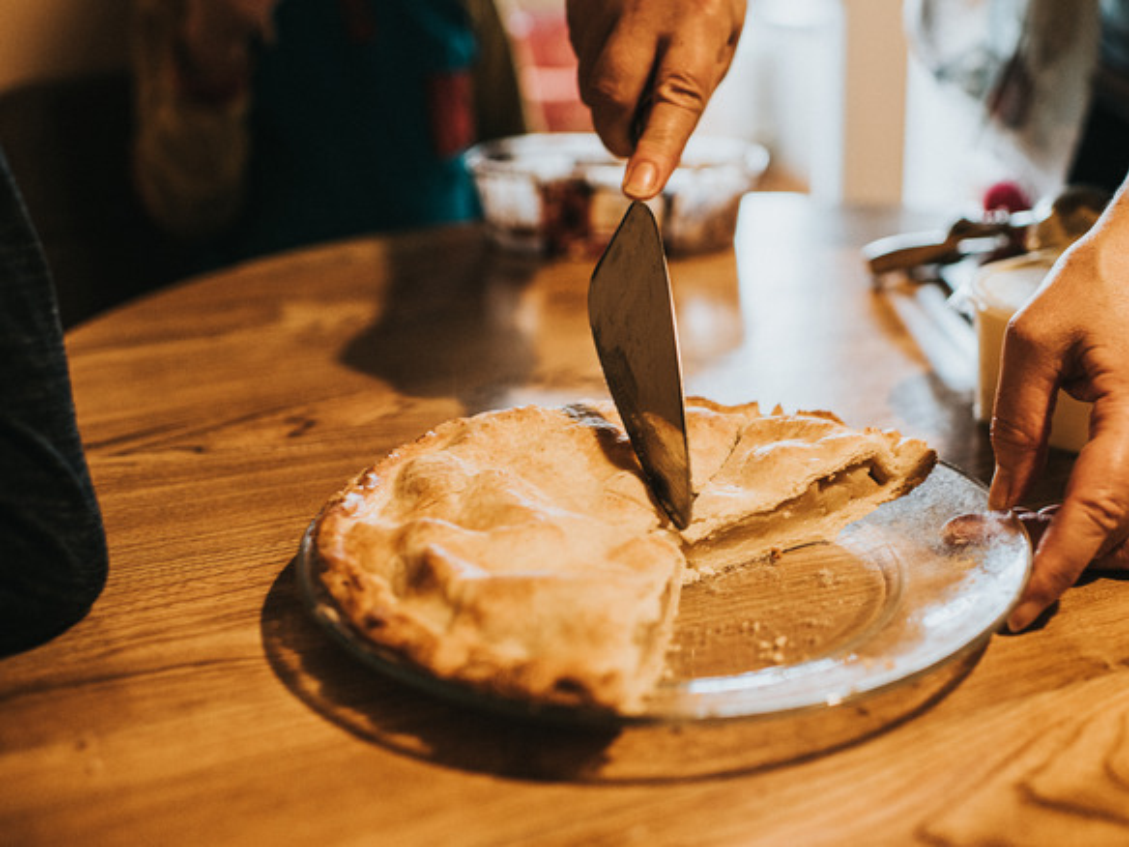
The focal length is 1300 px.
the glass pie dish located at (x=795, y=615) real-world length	9.0 inches.
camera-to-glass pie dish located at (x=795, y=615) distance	17.7 inches.
